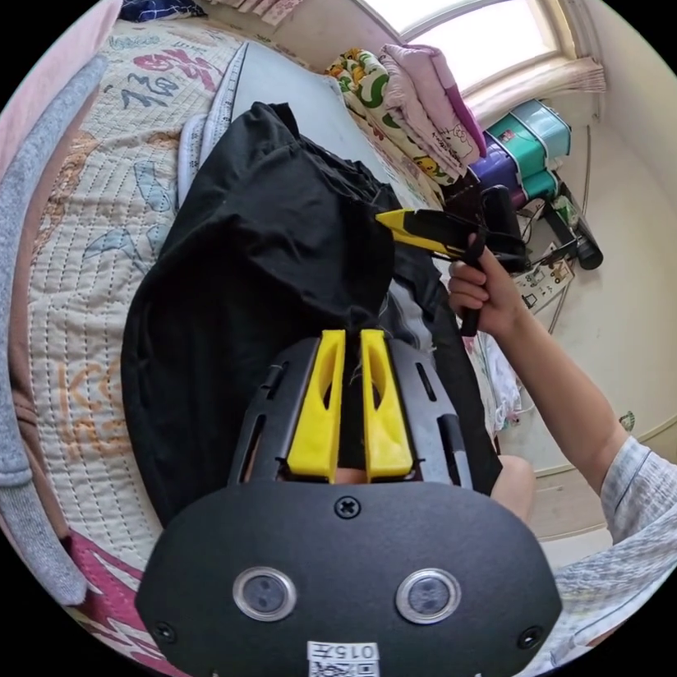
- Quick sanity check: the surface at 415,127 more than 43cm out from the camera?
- yes
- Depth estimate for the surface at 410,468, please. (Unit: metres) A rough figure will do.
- 0.06m or so.
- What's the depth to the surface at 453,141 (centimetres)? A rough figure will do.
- About 100cm.
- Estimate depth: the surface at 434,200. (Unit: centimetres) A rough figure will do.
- I'd estimate 127cm.
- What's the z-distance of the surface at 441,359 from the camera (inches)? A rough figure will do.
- About 15in.
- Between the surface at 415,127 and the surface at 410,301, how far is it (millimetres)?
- 1261mm
